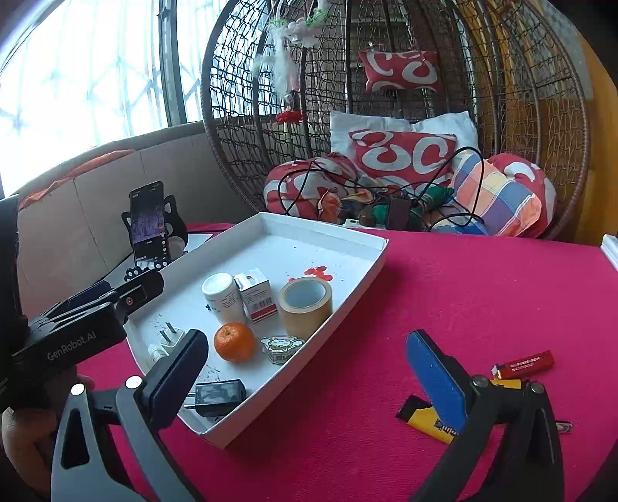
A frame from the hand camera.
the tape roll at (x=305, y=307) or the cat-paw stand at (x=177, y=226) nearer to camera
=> tape roll
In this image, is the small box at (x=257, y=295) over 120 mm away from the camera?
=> yep
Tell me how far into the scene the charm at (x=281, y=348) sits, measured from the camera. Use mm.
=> 210
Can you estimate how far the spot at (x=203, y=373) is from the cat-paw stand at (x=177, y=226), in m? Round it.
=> 0.28
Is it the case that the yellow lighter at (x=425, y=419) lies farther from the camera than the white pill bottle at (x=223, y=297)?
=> nope
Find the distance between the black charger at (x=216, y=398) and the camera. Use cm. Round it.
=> 16
